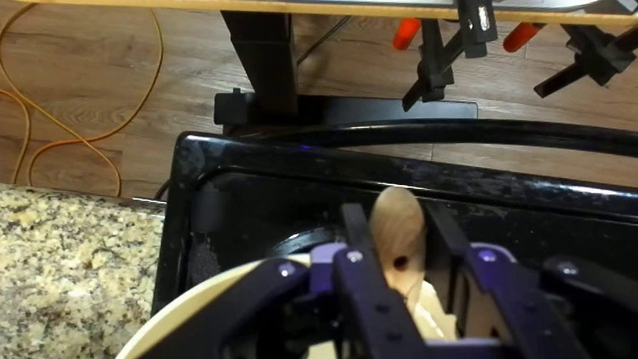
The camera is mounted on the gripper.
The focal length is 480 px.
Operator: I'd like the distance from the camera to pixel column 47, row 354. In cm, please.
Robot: 40.2 cm, roughly.
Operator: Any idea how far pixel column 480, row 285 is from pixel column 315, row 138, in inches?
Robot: About 13.0 in apart.
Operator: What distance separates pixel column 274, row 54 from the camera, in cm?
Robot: Its depth is about 68.3 cm.
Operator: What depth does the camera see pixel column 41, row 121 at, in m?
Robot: Its depth is about 1.277 m.
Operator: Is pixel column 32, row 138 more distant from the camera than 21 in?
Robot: yes
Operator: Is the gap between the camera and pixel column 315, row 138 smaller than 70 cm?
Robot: yes
